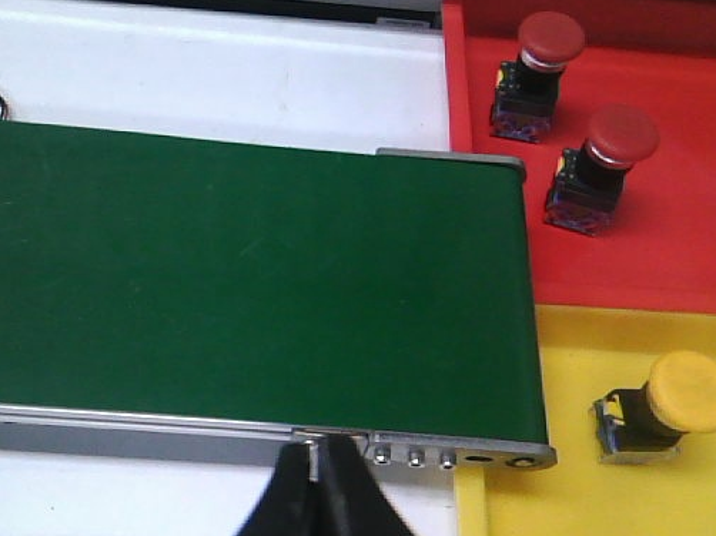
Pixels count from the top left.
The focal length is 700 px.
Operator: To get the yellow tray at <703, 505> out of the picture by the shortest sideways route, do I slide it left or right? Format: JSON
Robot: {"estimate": "right"}
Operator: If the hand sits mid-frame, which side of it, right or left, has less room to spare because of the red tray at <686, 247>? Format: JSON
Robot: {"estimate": "right"}
